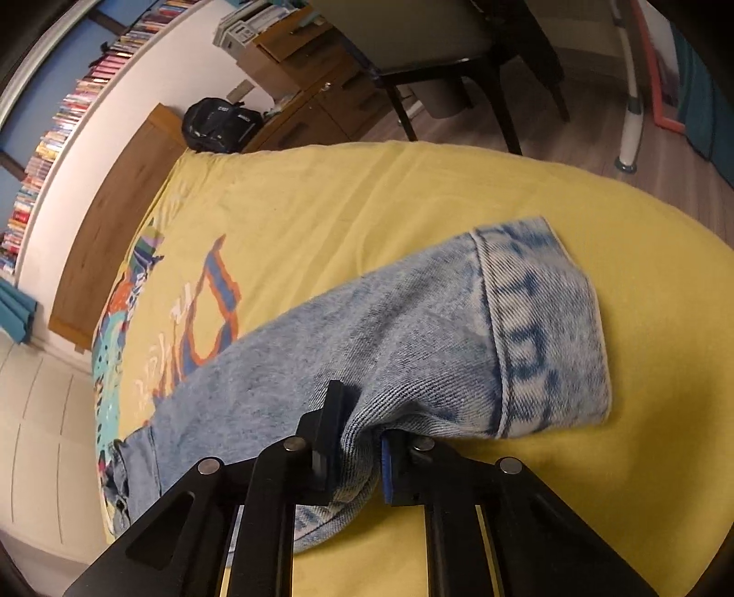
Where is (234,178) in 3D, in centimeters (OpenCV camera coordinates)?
(-30.7, -31.9, 57.4)

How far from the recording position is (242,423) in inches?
7.21

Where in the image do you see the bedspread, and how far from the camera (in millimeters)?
(367, 202), 221 millimeters

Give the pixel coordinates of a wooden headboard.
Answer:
(115,221)

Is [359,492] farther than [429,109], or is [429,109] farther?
[429,109]

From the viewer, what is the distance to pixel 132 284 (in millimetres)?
995

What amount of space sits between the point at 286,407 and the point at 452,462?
0.394ft

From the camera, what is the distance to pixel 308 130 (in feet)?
4.080

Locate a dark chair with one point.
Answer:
[459,60]

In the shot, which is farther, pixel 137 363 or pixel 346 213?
pixel 137 363

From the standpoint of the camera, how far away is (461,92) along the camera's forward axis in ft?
3.128

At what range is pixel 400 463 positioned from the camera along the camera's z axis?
7.4cm

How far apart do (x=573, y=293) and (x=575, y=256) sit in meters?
0.043

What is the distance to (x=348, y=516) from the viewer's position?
0.103 metres

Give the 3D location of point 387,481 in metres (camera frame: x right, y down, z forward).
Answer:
(0.007, 0.047, 0.069)

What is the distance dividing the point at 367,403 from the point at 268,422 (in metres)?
0.109

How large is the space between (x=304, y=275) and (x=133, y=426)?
0.494 metres

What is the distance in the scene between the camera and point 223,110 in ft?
3.433

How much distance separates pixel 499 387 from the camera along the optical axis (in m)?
0.088

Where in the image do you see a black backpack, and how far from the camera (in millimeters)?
(220, 124), 1054 millimeters

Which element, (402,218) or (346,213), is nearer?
(402,218)
